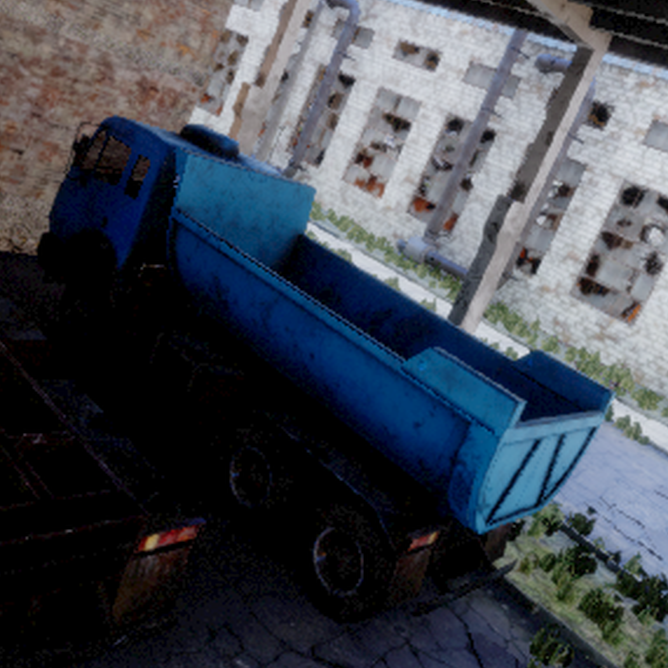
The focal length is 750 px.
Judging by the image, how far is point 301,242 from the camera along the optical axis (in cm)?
1252

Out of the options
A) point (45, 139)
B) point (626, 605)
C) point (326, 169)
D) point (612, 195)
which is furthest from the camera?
point (326, 169)

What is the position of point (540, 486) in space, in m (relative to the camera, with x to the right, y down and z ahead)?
(2.42, 1.72, 9.06)

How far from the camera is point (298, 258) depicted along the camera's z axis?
1250 centimetres

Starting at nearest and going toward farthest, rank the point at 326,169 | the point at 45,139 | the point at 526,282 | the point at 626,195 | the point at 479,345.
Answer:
the point at 479,345 → the point at 45,139 → the point at 526,282 → the point at 326,169 → the point at 626,195

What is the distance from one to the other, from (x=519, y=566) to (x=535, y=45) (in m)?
26.2

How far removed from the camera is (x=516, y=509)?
8824mm

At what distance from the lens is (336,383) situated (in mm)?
8909

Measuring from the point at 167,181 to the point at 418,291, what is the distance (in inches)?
718

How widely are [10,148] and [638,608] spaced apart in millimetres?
13219

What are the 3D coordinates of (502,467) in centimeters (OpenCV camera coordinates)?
(172, 131, 785)

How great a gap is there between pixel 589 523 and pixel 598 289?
29.8 meters

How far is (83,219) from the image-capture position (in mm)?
11792

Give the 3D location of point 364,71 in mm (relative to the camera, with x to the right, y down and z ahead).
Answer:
(1585, -13656, 37264)

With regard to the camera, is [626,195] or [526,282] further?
[626,195]

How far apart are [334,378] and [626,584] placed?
6487 millimetres

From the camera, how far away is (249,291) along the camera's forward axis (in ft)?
31.8

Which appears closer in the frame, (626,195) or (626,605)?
(626,605)

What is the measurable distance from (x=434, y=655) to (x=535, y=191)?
7.37 meters

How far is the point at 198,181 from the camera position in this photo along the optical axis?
1062cm

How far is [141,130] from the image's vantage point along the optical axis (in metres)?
11.1

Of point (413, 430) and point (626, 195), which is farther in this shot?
point (626, 195)

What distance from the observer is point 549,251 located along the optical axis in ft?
102
